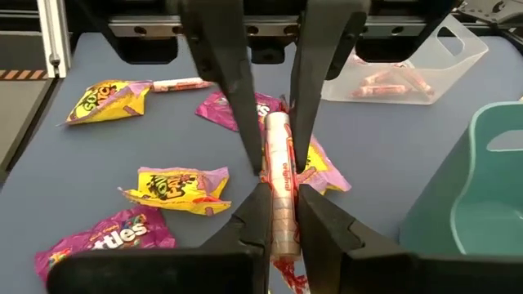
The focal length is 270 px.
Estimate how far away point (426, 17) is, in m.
0.134
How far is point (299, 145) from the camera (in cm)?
11.8
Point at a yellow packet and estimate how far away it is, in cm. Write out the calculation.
Position in the image: (178, 188)
Opposite edges: (122, 191), (221, 191)
Apparent size = 221 − 122 = 99 px
True size ≈ 7.5 cm
Depth = focal length × true size / apparent size = 270 × 7.5 / 99 = 20.5 cm
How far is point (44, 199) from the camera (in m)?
0.210
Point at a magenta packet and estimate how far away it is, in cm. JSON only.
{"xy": [135, 229], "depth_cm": 19.9}
